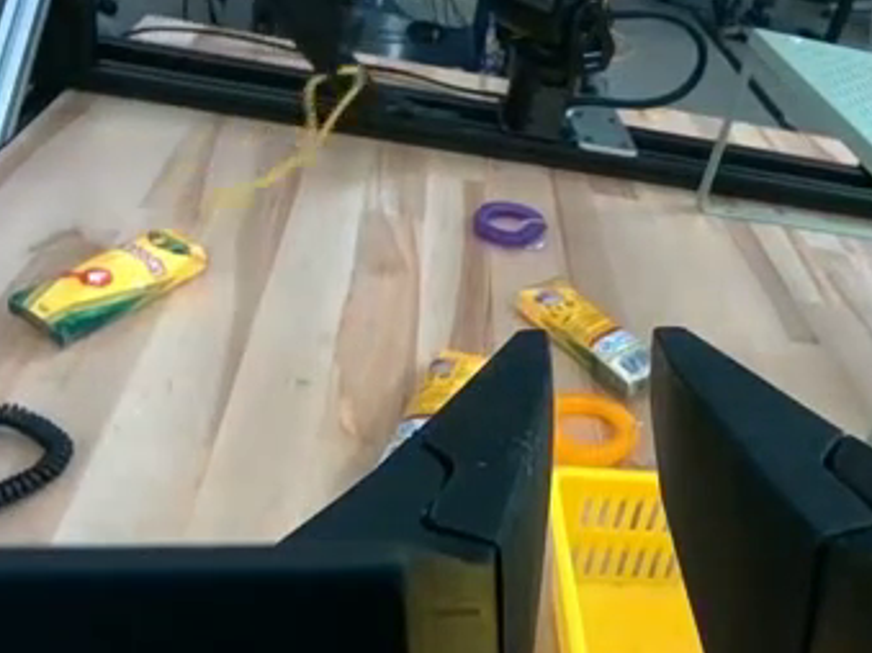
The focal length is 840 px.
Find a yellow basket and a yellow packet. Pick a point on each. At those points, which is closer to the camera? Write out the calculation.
Yellow basket: at (631, 651), depth ≈ 32.5 cm
Yellow packet: at (70, 304), depth ≈ 39.8 cm
Depths: 32.5 < 39.8
Closer to the camera: yellow basket
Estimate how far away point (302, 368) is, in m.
0.424
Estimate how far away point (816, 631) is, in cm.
6.2
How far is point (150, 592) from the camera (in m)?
0.034
